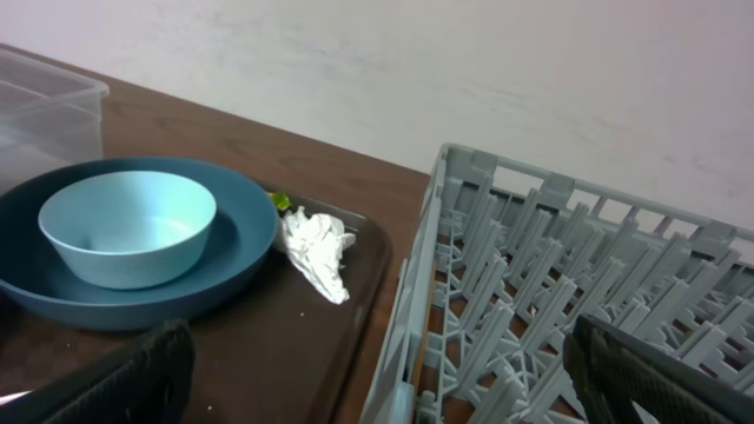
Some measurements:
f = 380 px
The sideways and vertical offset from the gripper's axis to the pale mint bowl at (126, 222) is 8.8 inches left and 3.2 inches down.
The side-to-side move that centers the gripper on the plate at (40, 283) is 9.4 inches left.
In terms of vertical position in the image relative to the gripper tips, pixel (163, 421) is further down.
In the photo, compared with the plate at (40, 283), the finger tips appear lower.
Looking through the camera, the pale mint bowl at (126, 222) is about 13.5 inches away.
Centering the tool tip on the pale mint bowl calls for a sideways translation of 8.8 inches left.
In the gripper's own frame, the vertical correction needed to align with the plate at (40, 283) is 3.5 inches down.
